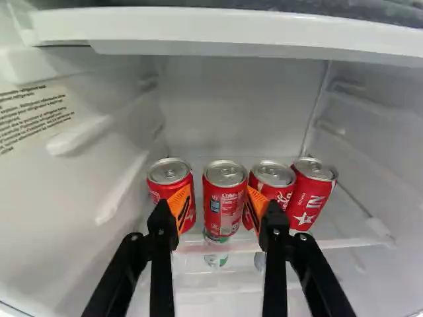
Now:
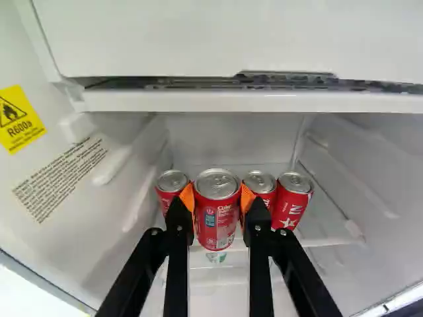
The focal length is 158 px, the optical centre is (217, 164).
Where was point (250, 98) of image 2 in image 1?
[269, 19]
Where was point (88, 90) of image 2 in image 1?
[41, 11]
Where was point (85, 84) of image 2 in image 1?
[40, 5]
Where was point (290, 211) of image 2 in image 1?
[308, 204]
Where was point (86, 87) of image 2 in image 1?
[40, 9]
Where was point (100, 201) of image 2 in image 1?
[59, 176]
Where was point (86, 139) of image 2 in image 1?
[38, 86]
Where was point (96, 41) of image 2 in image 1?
out of view
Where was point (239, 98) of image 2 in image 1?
[254, 20]
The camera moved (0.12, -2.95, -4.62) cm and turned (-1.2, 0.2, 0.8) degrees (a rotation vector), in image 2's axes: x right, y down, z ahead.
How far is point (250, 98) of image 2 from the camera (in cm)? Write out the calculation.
Match in image 1: (269, 19)
Lens distortion: small
Without the rotation = (269, 19) rotated by (1.2, -0.2, -0.8) degrees = (267, 12)
Disparity in y = 12 - 98 = -86 px
Pixels from centre = 12 - 164 = -152 px
Depth = (focal length · move down - pixels from centre · move ahead) / disparity = (158 · (-2.95) - (-152) · (-4.62)) / (-86) = (-466.1 - 702.24) / (-86) = -1168.34 / (-86) = 13.6 cm
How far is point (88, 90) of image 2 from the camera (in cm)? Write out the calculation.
Match in image 1: (41, 11)
Lens distortion: too large to triangulate
Depth ≈ 12.7 cm
